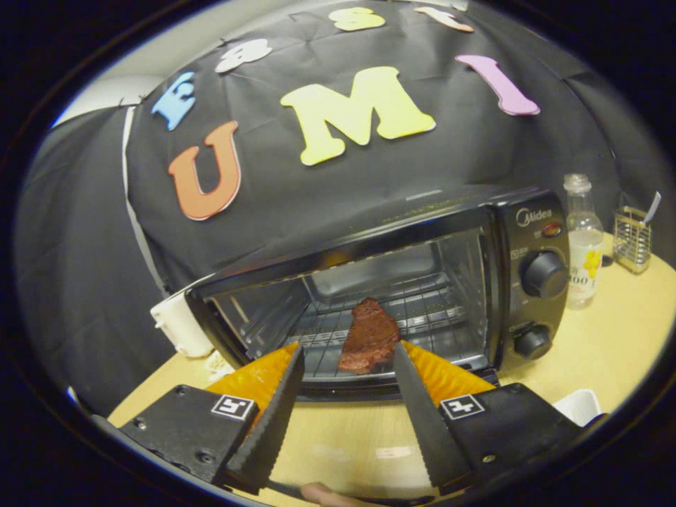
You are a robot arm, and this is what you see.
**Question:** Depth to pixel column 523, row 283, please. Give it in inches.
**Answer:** 4.7 in

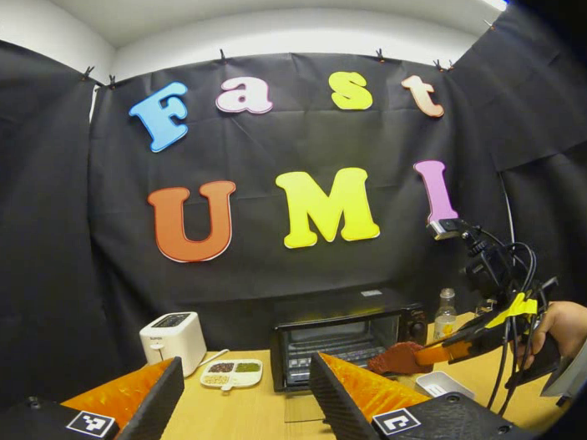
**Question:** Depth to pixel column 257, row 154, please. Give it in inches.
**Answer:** 36.7 in

